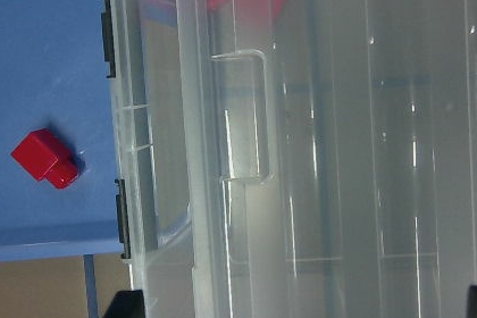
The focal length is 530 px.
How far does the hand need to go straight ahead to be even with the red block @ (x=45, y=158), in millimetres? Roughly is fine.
323 millimeters
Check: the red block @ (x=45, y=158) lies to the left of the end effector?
yes
